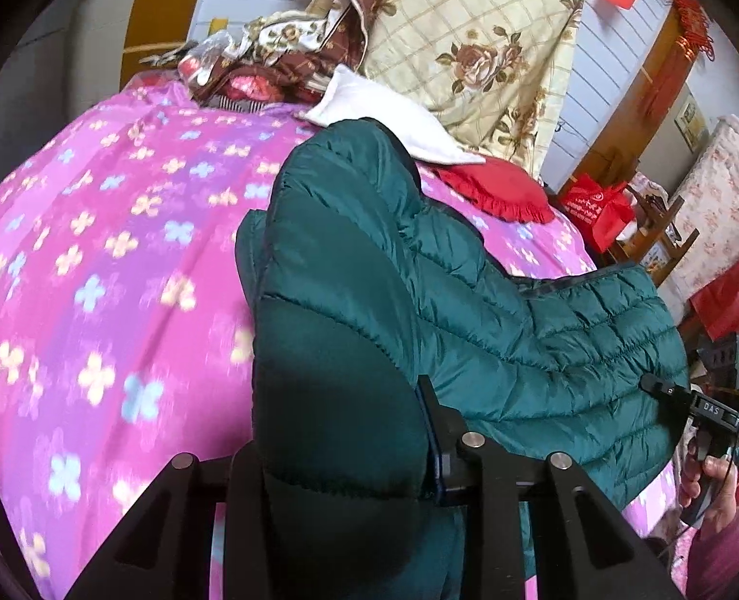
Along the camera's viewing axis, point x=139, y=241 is 247 mm out.
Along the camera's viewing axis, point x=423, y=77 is 763 mm out.
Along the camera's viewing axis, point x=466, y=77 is 716 mm out.
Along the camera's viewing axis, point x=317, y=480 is 60 mm out.
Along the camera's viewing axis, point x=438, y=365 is 153 mm out.
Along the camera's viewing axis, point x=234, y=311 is 244 mm out.
